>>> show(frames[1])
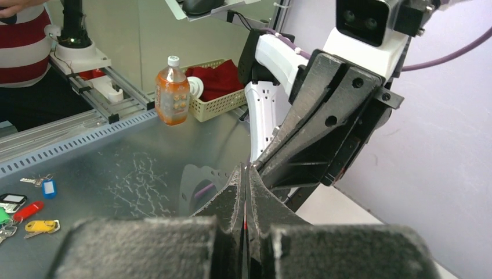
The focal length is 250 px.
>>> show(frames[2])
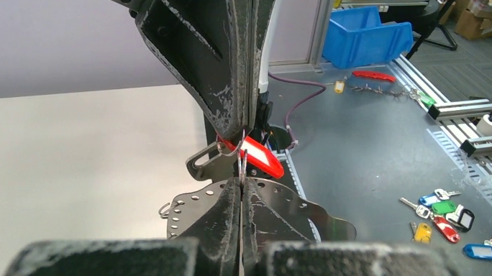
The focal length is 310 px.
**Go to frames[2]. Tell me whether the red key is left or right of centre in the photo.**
Right

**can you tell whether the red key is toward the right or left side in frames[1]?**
Left

